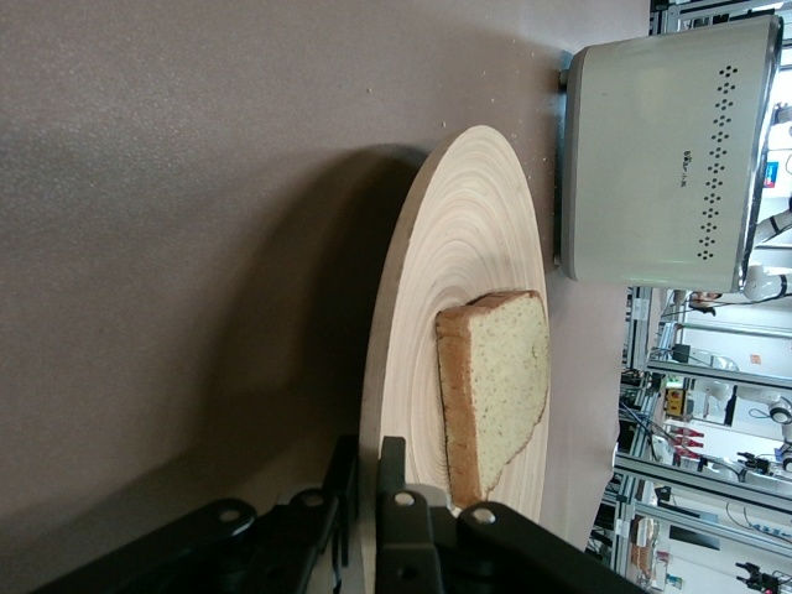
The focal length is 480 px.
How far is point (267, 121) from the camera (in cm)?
17.4
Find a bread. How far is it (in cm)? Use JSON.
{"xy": [509, 371], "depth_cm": 28.2}
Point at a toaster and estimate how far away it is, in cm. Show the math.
Location: (656, 149)
Opposite edges: (654, 286), (677, 32)
Size in the image = √((677 − 654)² + (286 − 32)²) = 255 px
Real size ≈ 23.6 cm
Depth = focal length × real size / size in the image = 480 × 23.6 / 255 = 44.4 cm
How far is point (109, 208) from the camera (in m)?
0.130
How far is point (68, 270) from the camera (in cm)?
12.3
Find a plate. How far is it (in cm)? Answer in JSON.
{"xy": [483, 235], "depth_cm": 26.9}
